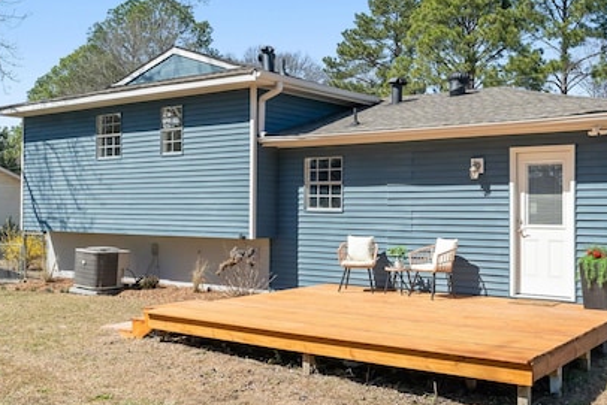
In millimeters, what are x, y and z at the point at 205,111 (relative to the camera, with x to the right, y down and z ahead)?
(-1594, -1500, 11057)

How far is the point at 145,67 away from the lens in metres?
13.4

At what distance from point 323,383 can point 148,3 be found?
26.8m

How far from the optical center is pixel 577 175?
756 cm

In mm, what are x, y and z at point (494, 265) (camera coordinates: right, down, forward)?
(2450, 807, 8289)

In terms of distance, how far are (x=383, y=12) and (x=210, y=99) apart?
17.7 meters

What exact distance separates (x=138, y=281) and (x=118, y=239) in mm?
1468

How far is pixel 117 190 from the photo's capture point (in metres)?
12.6

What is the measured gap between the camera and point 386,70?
26726 millimetres

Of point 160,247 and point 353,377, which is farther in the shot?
point 160,247

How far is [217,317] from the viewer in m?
6.71

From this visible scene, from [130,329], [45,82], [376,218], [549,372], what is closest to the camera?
[549,372]

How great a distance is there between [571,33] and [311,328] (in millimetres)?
18341

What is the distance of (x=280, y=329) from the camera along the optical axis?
5994 mm

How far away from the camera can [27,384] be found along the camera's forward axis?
5.50 meters

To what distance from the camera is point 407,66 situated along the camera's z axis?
23.8 metres

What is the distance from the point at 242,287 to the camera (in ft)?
35.0

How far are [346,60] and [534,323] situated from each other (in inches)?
897

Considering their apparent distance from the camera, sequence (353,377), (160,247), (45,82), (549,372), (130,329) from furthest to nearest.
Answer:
(45,82), (160,247), (130,329), (353,377), (549,372)

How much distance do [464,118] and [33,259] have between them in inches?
482

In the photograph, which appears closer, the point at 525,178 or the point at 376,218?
the point at 525,178

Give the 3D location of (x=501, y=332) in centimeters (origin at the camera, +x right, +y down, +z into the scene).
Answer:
(175, 115, 569)

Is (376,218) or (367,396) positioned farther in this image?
(376,218)
